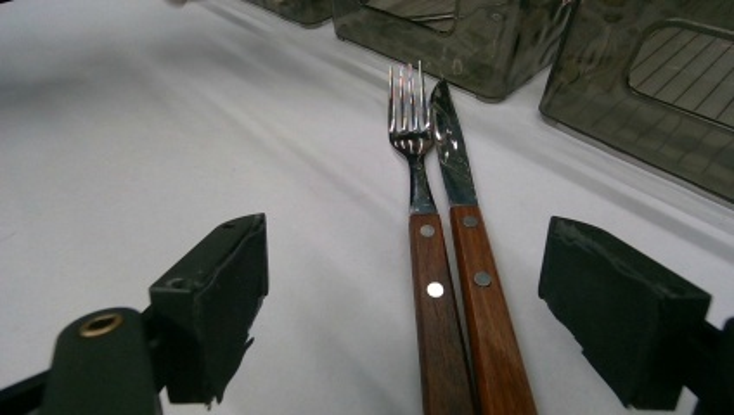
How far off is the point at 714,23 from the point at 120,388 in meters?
0.197

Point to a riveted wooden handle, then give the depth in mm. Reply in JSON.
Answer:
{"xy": [421, 225], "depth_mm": 153}

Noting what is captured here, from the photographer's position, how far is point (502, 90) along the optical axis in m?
0.214

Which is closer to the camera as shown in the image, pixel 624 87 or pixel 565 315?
pixel 565 315

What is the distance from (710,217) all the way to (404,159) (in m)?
0.133

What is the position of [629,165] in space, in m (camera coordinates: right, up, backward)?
(0.126, 0.020, -0.180)

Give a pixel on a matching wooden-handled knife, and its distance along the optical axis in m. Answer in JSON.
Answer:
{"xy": [468, 251], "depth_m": 0.143}

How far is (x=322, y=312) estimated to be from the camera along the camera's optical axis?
0.140 metres

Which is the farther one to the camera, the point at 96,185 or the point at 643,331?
the point at 96,185

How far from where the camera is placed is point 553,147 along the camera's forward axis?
192 millimetres

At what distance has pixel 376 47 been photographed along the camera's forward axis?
0.865 ft

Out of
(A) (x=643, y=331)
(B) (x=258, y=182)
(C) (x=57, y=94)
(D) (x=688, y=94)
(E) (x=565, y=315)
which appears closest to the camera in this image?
(A) (x=643, y=331)

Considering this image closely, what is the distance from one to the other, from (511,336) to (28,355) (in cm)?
17.2

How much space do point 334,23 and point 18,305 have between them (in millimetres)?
251

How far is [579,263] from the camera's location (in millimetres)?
82

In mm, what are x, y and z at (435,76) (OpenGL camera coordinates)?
(44, 83, -239)

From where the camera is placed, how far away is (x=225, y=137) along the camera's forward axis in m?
0.218

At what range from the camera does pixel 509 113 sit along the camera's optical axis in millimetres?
213

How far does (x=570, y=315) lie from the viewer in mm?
87
